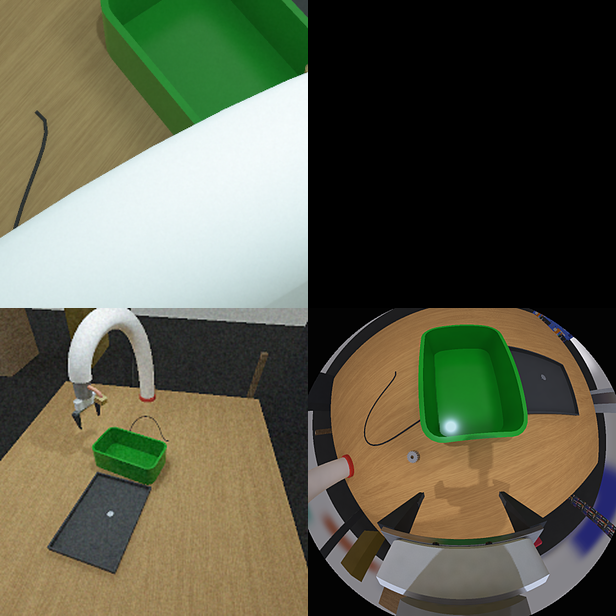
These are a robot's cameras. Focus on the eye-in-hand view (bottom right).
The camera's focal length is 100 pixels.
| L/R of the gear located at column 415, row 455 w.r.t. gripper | left |
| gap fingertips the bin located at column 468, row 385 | 224 millimeters |
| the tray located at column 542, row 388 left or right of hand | right |
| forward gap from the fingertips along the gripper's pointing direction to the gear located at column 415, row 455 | 97 millimeters |
